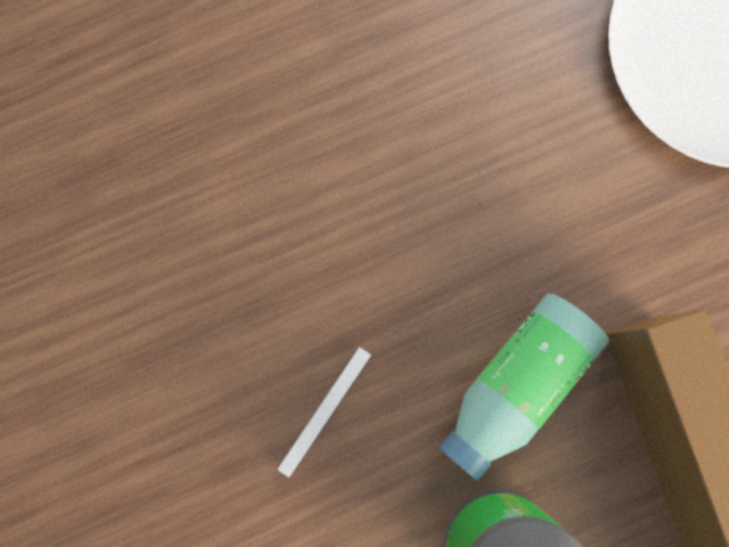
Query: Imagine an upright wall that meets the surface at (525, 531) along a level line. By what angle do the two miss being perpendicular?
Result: ~54°
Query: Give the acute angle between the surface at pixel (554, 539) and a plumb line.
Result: ~36°
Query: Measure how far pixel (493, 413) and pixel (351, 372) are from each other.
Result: ~9.5 cm
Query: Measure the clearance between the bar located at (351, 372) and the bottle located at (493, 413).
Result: ~6.3 cm
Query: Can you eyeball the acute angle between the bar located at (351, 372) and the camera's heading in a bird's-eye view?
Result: ~35°
